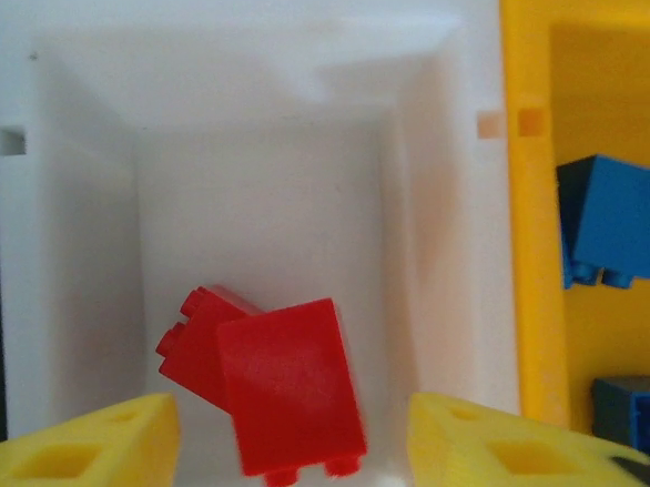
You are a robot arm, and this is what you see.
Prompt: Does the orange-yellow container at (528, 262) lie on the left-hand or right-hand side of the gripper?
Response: Right

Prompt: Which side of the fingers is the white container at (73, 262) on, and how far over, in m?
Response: Left 0.057m

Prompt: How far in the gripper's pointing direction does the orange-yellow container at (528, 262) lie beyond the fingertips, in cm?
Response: 2.3cm

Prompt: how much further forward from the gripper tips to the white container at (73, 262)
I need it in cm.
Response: 3.3cm

